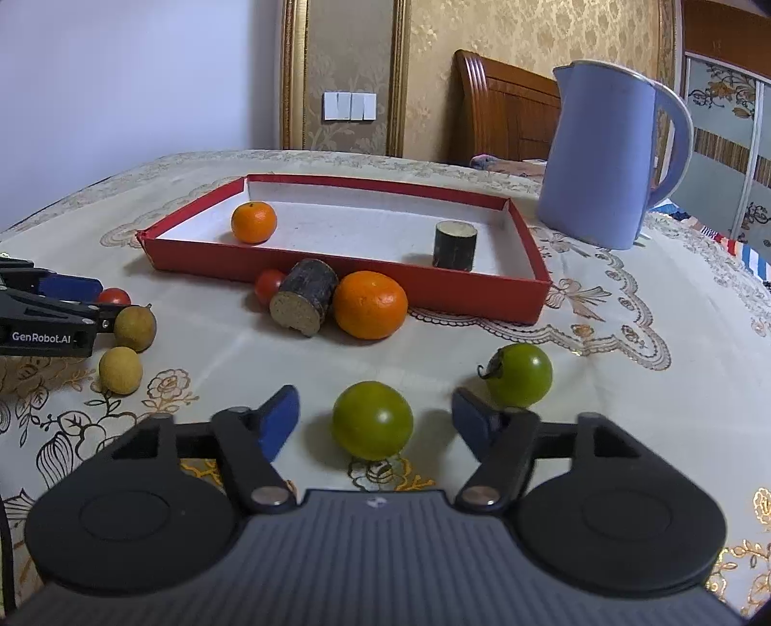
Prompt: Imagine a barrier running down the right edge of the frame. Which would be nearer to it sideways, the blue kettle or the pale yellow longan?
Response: the blue kettle

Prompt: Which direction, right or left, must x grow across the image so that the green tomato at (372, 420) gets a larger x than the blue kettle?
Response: left

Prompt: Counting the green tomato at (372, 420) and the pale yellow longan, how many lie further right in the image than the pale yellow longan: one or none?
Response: one

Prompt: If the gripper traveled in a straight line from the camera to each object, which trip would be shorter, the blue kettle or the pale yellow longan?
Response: the pale yellow longan

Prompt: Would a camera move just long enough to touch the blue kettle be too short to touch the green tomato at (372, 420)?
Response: no

